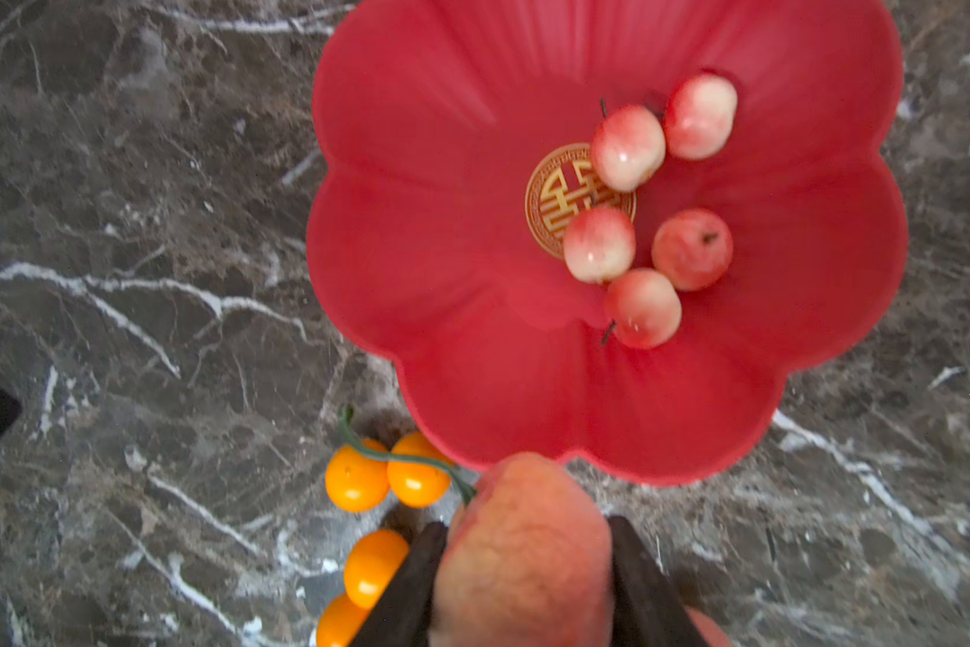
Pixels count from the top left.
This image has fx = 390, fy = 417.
Question: Pick the red fruit bowl at x=471, y=66 as your reference: is the pink fruit at x=692, y=243 to the left or to the right in the frame?
Answer: right

Question: From the camera's view, to reach the pink fruit at x=692, y=243, which way must the peach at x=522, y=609 travel horizontally?
Answer: right

Question: Is the pink fruit at x=692, y=243 closer to the camera or farther from it than the peach?
Answer: farther

Question: Does the red fruit bowl at x=471, y=66 need to move down or up in the image so that it reaches the peach?
Answer: down

Question: Depth check: is the red fruit bowl at x=471, y=66 closer to or farther from the camera than the peach is? Answer closer or farther.
Answer: farther

